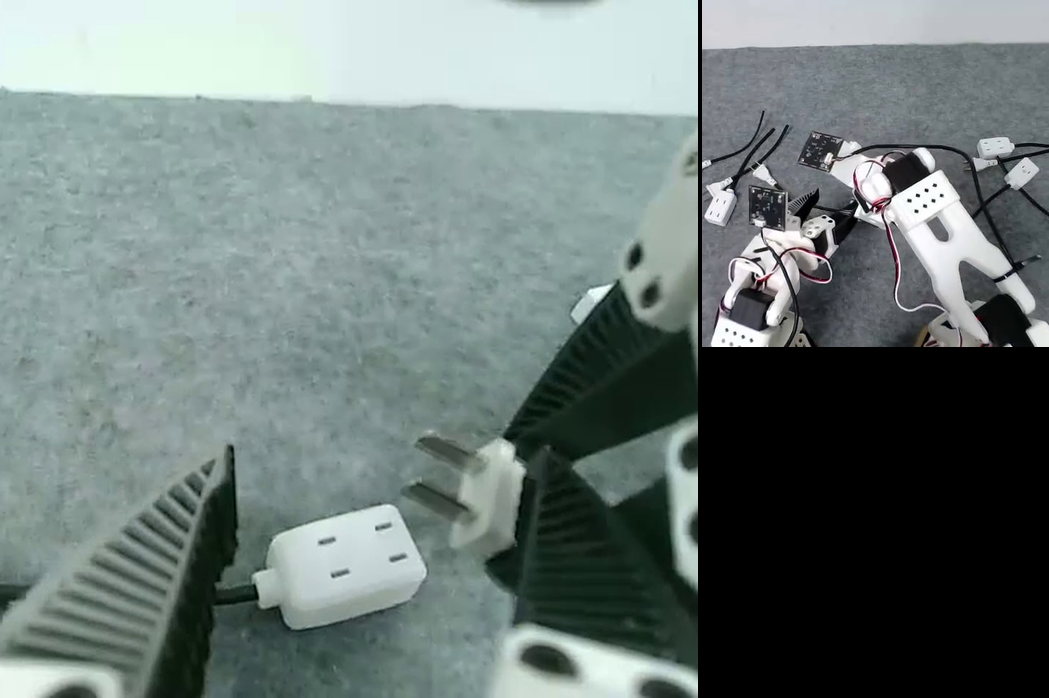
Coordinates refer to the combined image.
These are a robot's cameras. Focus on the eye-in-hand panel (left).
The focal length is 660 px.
### What is the distance between the socket at (342, 564) and pixel (665, 209), measured point to point, in mm?
~147 mm

### From this vantage point, how far off is the socket at (342, 564), in mm?
~217 mm

### Quick one: pixel (390, 323) nearer the lens than pixel (41, 499)? Reply YES or NO.
NO

### how far between pixel (424, 175) and pixel (633, 57)
(in mm)
~221 mm

### Along the optical axis, what's the offset from pixel (400, 372) to pixel (424, 175), in mm?
~126 mm

### Give me the range from the camera to pixel (633, 57). (in mm)
~526 mm

### Pixel (390, 323) is how far from pixel (535, 522), in mm?
~230 mm

### From pixel (400, 372), how far is pixel (41, 499), in mm?
~163 mm

